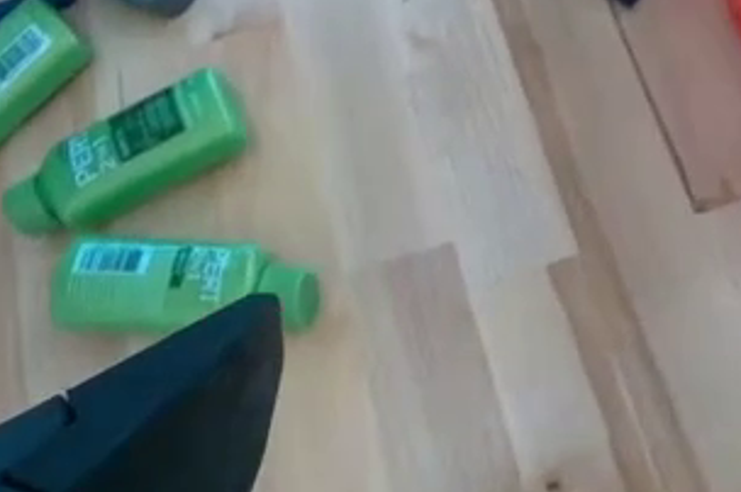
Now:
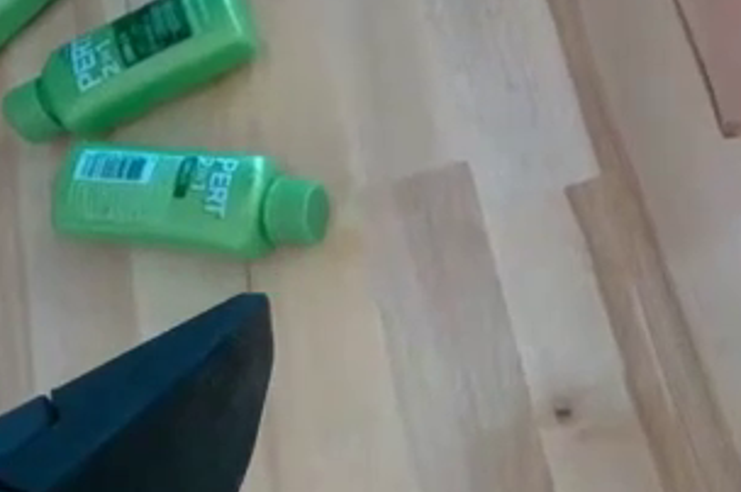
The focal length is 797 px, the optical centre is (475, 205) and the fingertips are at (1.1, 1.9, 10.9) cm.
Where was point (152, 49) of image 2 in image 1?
[147, 145]
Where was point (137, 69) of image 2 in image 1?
[133, 163]
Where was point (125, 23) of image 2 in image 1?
[120, 119]
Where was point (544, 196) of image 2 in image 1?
[527, 274]
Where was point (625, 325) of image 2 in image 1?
[608, 397]
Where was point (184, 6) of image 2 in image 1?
[176, 102]
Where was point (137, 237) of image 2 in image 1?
[134, 327]
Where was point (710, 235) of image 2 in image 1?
[686, 306]
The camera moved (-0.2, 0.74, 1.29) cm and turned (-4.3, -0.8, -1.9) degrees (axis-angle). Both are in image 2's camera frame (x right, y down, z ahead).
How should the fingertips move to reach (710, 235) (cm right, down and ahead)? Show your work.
In image 1: (686, 306)
Lens distortion: small, but the shift is too small to rely on once the turn is undone
Depth ≈ 26.4 cm
Right of the camera = (x - centre x) × depth / focal length = (710 - 475) × 26.4 / 797 = 7.8 cm
Down from the camera = (y - centre y) × depth / focal length = (235 - 205) × 26.4 / 797 = 1.0 cm
Offset = (right, down, depth) - fingertips = (7.8, 1.0, 26.4) - (1.1, 1.9, 10.9) = (6.7, -0.9, 15.5) cm
Would the fingertips close on that exact spot? no
